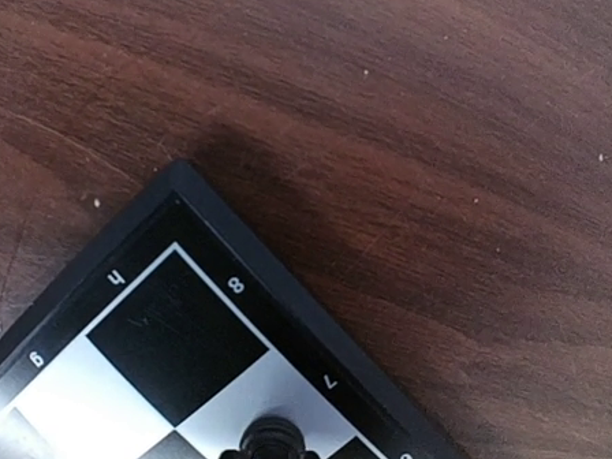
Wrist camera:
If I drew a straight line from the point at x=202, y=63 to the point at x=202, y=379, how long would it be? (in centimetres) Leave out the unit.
8.0
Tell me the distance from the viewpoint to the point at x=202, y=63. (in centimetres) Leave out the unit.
11.5
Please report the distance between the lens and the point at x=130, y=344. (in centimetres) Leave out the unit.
10.1
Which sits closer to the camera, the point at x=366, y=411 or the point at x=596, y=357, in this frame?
point at x=366, y=411
